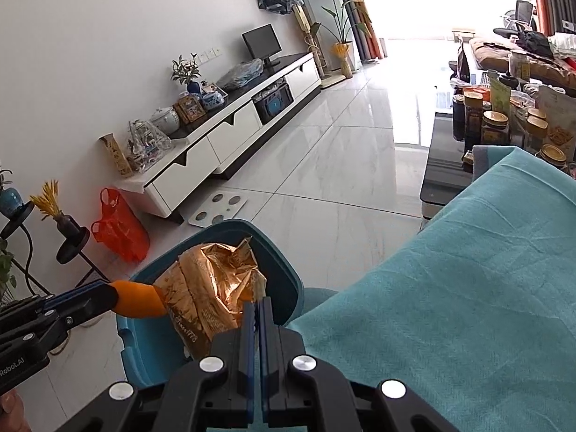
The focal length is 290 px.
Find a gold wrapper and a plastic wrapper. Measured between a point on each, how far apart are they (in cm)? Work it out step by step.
Gold wrapper: pixel (205, 289), depth ≈ 15.2 cm
Plastic wrapper: pixel (148, 143), depth ≈ 150.6 cm
Difference across the image ≈ 81.2 cm
Depth difference = 150.6 - 15.2 = 135.4 cm
Distance = sqrt(difference across the image^2 + depth difference^2) = sqrt(81.2^2 + 135.4^2) = 157.9 cm
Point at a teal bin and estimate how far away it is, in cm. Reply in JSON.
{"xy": [153, 348], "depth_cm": 29.9}
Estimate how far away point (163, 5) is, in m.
1.425
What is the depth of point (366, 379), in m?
0.128
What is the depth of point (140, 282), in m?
0.352
